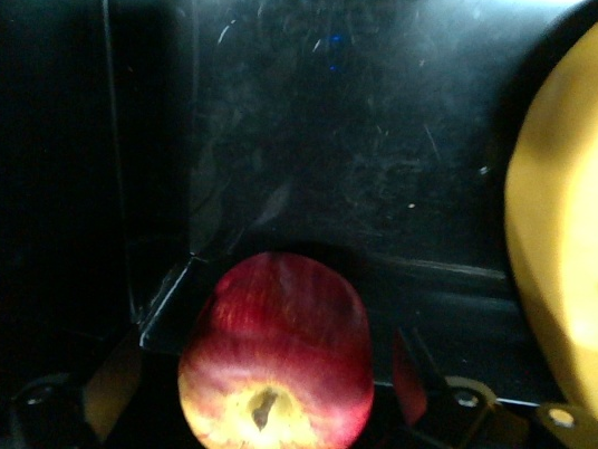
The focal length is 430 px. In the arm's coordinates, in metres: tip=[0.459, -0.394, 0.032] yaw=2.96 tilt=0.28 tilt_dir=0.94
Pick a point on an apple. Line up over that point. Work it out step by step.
Apple: at (276, 362)
Spot straight below the gripper: (266, 349)
Gap right in the image: about 0.008 m
Gap up in the image: about 0.021 m (measured in the arm's xy plane; from this camera angle, the point appears below the landing spot)
Image right, in the arm's axes = (cos(yaw), sin(yaw)) = (cos(2.96), sin(2.96)) = (-0.984, 0.181)
Image up, in the arm's axes = (-sin(yaw), cos(yaw)) = (-0.181, -0.984)
Move = gap right * image right + gap up * image up = 0.008 * (-0.984, 0.181) + 0.021 * (-0.181, -0.984) = (-0.012, -0.019) m
Target = tip + move = (0.459, -0.394) + (-0.012, -0.019) = (0.447, -0.413) m
Distance to move = sqrt((-0.012)^2 + (-0.019)^2) = 0.022 m
Lined up to begin with (within 0.02 m)? 0.022 >= 0.02, so no
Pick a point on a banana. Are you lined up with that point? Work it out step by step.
Banana: at (576, 181)
Spot straight below the gripper: (266, 349)
Gap right in the image: about 0.095 m
Gap up in the image: about 0.071 m
Image right, in the arm's axes = (cos(yaw), sin(yaw)) = (cos(2.96), sin(2.96)) = (-0.984, 0.181)
Image up, in the arm's axes = (-sin(yaw), cos(yaw)) = (-0.181, -0.984)
Move = gap right * image right + gap up * image up = 0.095 * (-0.984, 0.181) + 0.071 * (-0.181, -0.984) = (-0.106, -0.053) m
Target = tip + move = (0.459, -0.394) + (-0.106, -0.053) = (0.353, -0.447) m
Distance to move = sqrt((-0.106)^2 + (-0.053)^2) = 0.119 m
Lined up (within 0.02 m)? 0.119 >= 0.02, so no
